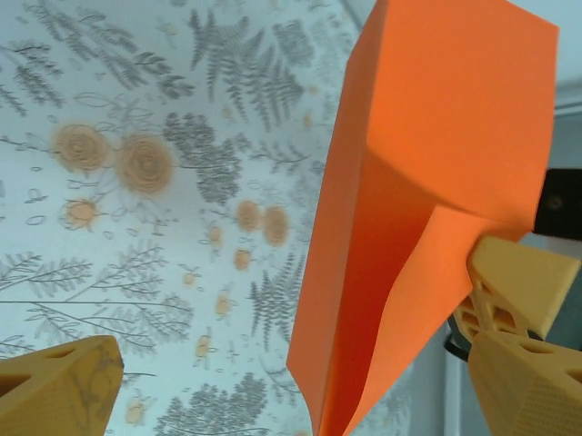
Prompt: What's the length of the vector from pixel 342,174 to pixel 115,335? Measure in centimeters. Roughly is fine.
Response: Roughly 18 cm

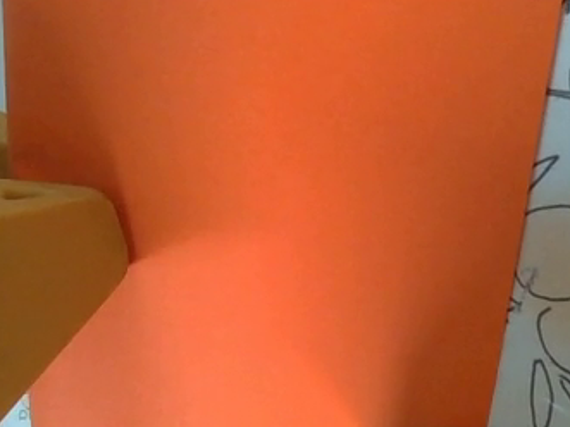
Prompt: What's the length of the vector from pixel 142,310 to pixel 28,152? Measure in centimeters. Roughly is fine.
Response: Roughly 4 cm

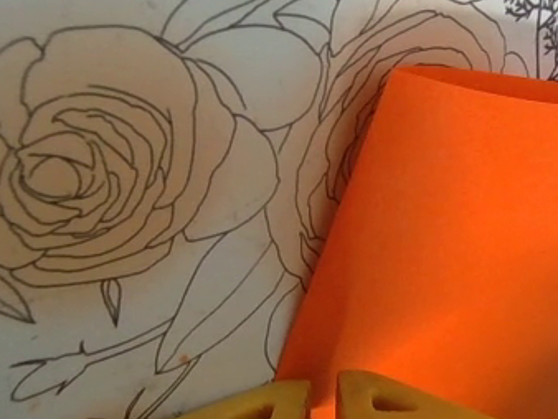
Prompt: What's the length of the vector from pixel 548,347 to pixel 505,335? Measure in centimeters. Roughly is fine.
Response: Roughly 2 cm

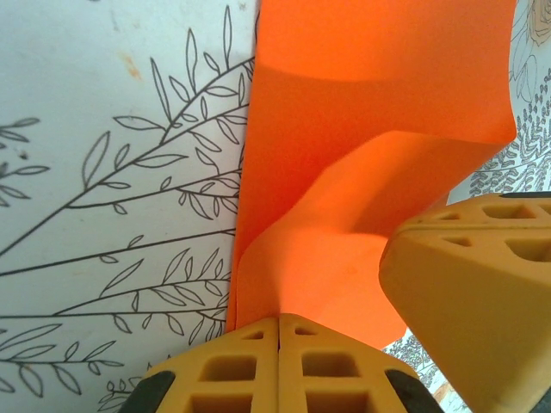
Prompt: What's the length of the vector from pixel 217,235 to pixel 262,326? Measure in centimeters. Roughly is fine.
Response: Roughly 3 cm

